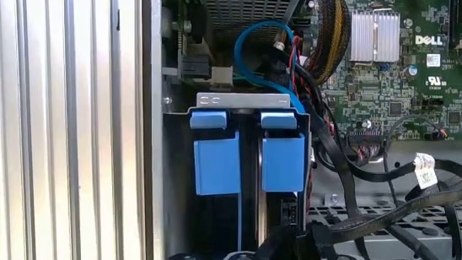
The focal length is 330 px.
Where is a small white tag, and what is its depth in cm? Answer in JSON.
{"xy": [424, 161], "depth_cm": 21.1}
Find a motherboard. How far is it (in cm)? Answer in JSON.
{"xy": [452, 76], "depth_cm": 30.6}
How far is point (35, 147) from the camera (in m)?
0.302
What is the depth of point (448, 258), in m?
0.230
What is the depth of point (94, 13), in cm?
29.9
